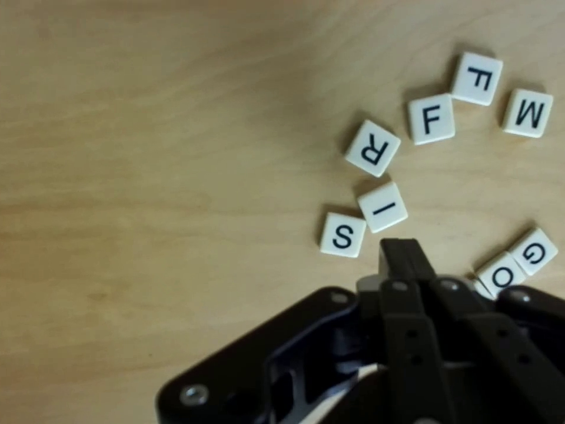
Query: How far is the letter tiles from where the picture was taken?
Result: 7.2 in
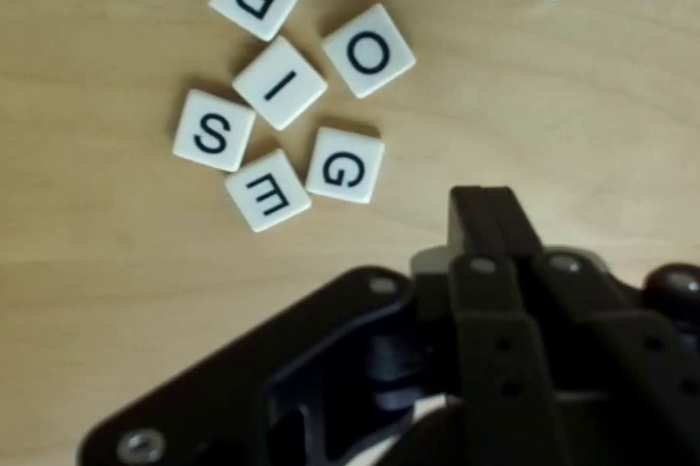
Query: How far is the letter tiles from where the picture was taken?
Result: 7.4 in
